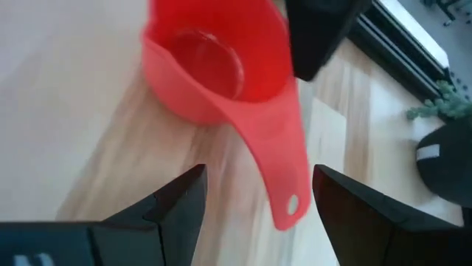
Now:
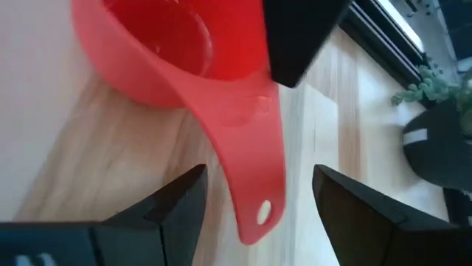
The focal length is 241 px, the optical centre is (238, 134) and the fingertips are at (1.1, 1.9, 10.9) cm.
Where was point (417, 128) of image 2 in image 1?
[429, 144]
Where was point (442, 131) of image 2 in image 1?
[454, 148]
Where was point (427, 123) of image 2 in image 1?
[439, 139]
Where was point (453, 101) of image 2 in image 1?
[468, 118]
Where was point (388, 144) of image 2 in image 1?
[401, 159]
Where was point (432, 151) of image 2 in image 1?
[445, 168]
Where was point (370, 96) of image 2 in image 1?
[383, 110]
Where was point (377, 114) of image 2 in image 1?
[389, 129]
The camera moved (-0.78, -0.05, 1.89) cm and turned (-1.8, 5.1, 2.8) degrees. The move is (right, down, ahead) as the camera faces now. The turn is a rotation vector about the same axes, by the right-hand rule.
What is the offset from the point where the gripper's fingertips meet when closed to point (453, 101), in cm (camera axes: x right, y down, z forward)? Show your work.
Same point in image 1: (468, 118)
Lens distortion: small
Corrected for the turn = (468, 118) rotated by (1.8, -5.1, -2.8) degrees = (430, 102)
Shift in x = 430 - 453 = -23 px
Pixels from centre = 430 - 238 = 192 px
Depth = (focal length * move right - pixels from centre * move ahead) / shift = (241 * (-0.78) - 192 * 1.89) / (-23) = (-187.98 - 362.88) / (-23) = -550.86 / (-23) = 24.0 cm
Right of the camera: about 21.7 cm
Down from the camera: about -3.3 cm
From the fingertips = (right, down, depth) - fingertips = (21.7, -3.3, 24.0) - (1.1, 1.9, 10.9) = (20.6, -5.2, 13.1) cm
Between the fingers? no
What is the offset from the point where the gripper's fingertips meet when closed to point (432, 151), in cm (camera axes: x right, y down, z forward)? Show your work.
Same point in image 1: (445, 168)
Lens distortion: small
Corrected for the turn = (445, 168) rotated by (1.8, -5.1, -2.8) degrees = (411, 149)
Shift in x = 411 - 432 = -21 px
Pixels from centre = 411 - 238 = 173 px
Depth = (focal length * move right - pixels from centre * move ahead) / shift = (241 * (-0.78) - 173 * 1.89) / (-21) = (-187.98 - 326.97) / (-21) = -514.95 / (-21) = 24.5 cm
Right of the camera: about 20.1 cm
Down from the camera: about 1.8 cm
From the fingertips = (right, down, depth) - fingertips = (20.1, 1.8, 24.5) - (1.1, 1.9, 10.9) = (19.0, -0.1, 13.6) cm
Between the fingers? no
